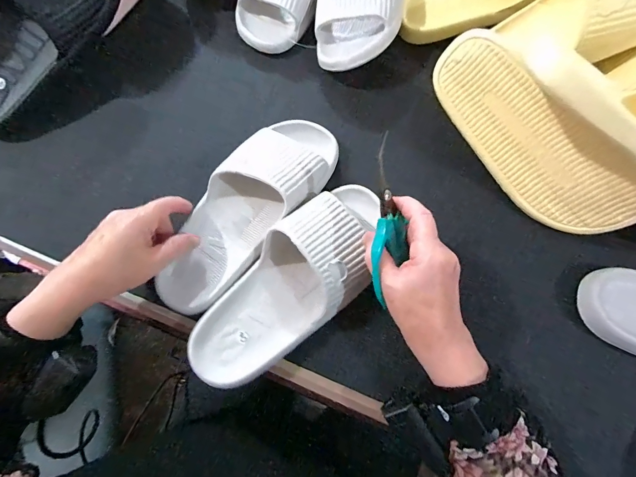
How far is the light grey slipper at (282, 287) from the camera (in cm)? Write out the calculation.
Edge pixels: (189, 365), (378, 200)
Actual span across the line of sight ≈ 25.5 cm
Span in pixels = √((378 − 189)² + (365 − 200)²) = 251 px
Focal length ≈ 330 px
Depth = focal length × actual span / span in pixels = 330 × 25.5 / 251 = 33.5 cm
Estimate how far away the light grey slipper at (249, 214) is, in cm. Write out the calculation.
Edge pixels: (321, 126), (158, 297)
Actual span across the line of sight ≈ 25.4 cm
Span in pixels = √((321 − 158)² + (297 − 126)²) = 236 px
Depth = focal length × actual span / span in pixels = 330 × 25.4 / 236 = 35.5 cm
